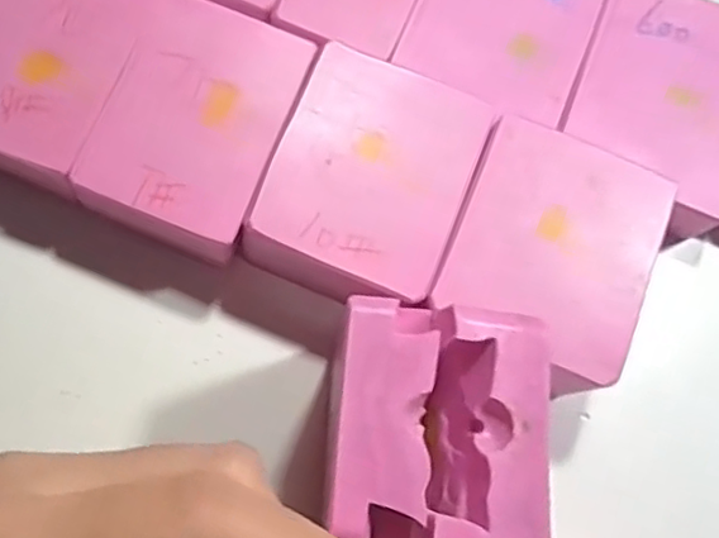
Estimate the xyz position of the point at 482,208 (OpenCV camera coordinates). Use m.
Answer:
(0.035, -0.018, 0.227)

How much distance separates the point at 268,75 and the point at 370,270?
0.222 feet

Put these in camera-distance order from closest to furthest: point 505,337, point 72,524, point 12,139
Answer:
point 72,524, point 505,337, point 12,139

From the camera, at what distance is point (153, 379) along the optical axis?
230mm

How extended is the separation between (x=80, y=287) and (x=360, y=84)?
110 millimetres

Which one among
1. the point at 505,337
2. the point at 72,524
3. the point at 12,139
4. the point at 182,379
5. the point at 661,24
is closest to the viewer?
the point at 72,524

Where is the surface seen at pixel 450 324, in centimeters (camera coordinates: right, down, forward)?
(2.0, 1.3, 18.0)

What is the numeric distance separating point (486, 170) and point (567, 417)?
8.4cm

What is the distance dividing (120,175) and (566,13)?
0.161 meters

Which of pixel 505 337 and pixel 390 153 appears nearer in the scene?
pixel 505 337

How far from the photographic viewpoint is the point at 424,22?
10.13 inches

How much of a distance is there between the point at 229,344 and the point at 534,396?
0.325 ft

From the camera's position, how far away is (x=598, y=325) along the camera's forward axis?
22.5 centimetres

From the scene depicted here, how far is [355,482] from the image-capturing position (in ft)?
0.555

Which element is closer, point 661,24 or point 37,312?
point 37,312

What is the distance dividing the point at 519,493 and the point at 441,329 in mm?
39

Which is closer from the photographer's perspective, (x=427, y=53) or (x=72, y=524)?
(x=72, y=524)

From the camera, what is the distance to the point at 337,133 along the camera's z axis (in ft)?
0.737

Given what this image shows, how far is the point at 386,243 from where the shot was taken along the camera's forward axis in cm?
21.9

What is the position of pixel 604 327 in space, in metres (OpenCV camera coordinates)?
(0.067, 0.016, 0.225)

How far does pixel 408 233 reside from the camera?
221 mm

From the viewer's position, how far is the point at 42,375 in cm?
22.6

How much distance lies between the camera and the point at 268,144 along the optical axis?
222 millimetres
